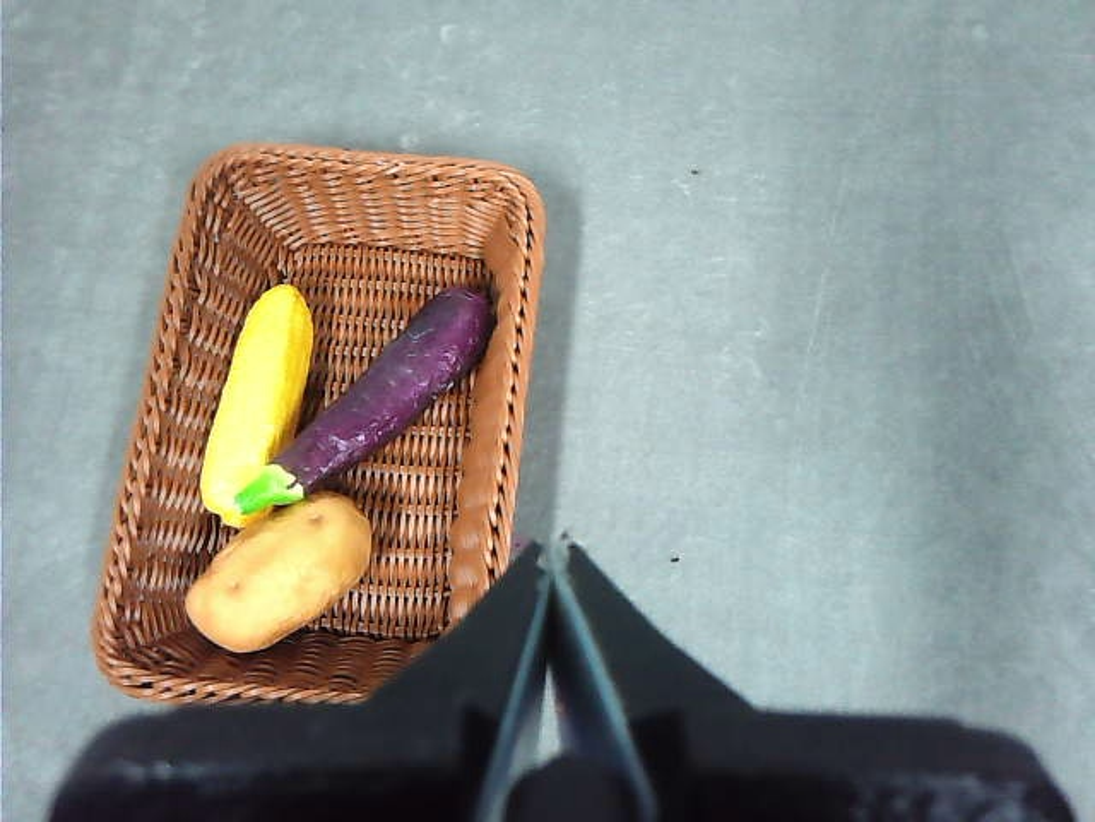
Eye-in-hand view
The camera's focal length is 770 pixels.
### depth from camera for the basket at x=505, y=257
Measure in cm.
Around 42.9 centimeters

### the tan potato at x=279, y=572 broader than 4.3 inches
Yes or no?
No

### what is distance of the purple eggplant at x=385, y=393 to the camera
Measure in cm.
Around 39.5 centimeters

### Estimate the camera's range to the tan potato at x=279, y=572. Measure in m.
Around 0.362 meters

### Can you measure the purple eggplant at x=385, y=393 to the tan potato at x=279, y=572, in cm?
Around 10.0 centimeters

